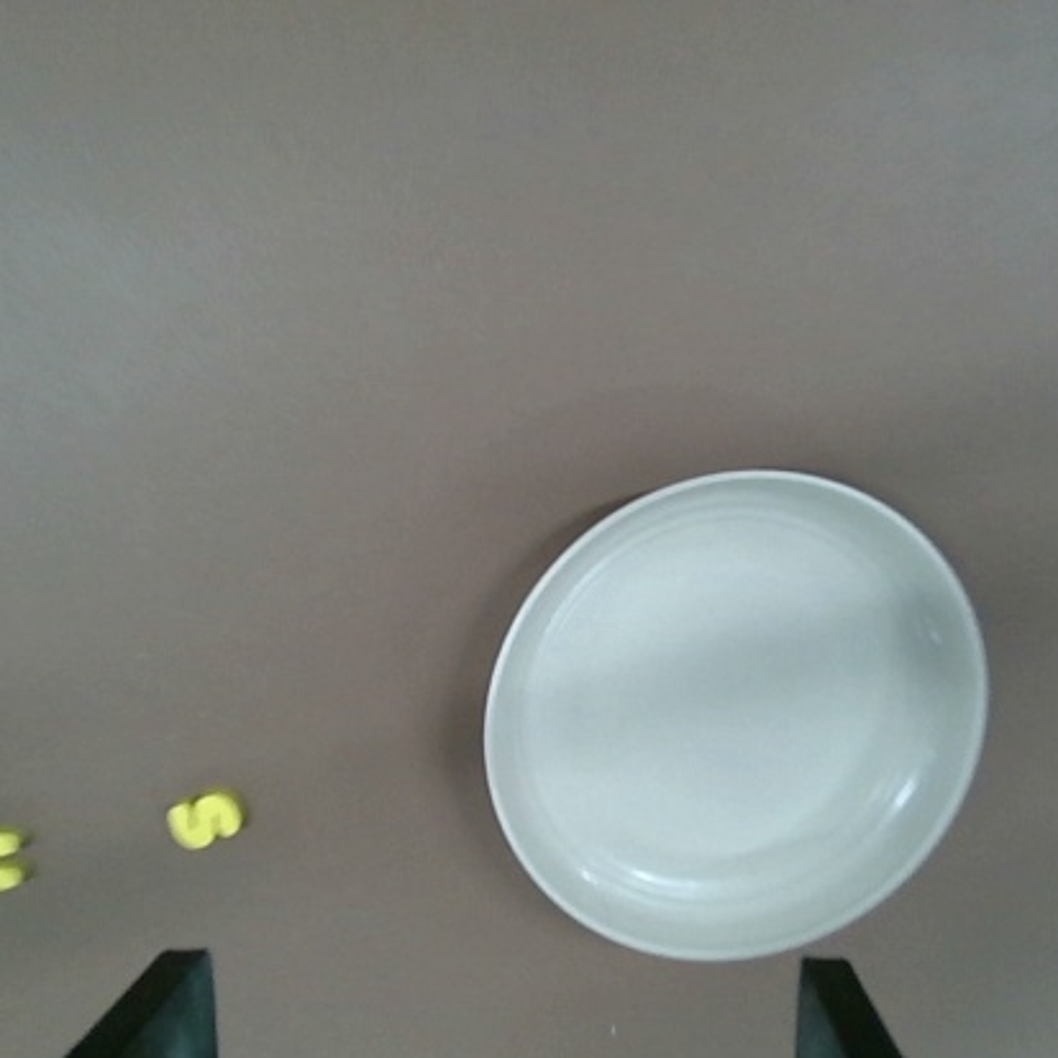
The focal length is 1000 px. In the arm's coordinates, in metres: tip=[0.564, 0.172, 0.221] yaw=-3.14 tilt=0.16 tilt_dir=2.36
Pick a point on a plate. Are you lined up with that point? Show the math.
Plate: pixel (741, 685)
Going straight down, the gripper lands at: (480, 641)
Error right in the image: about 0.103 m
Error up in the image: about -0.021 m
Image right, in the arm's axes = (cos(yaw), sin(yaw)) = (cos(-3.14), sin(-3.14)) = (-1.000, -0.002)
Image up, in the arm's axes = (-sin(yaw), cos(yaw)) = (0.002, -1.000)
Move = error right * image right + error up * image up = 0.103 * (-1.000, -0.002) + (-0.021) * (0.002, -1.000) = (-0.103, 0.021) m
Goal = tip + move = (0.564, 0.172) + (-0.103, 0.021) = (0.461, 0.193) m
Length of the move = sqrt((-0.103)^2 + 0.021^2) = 0.105 m
Lined up (within 0.02 m)? 0.105 >= 0.02, so no
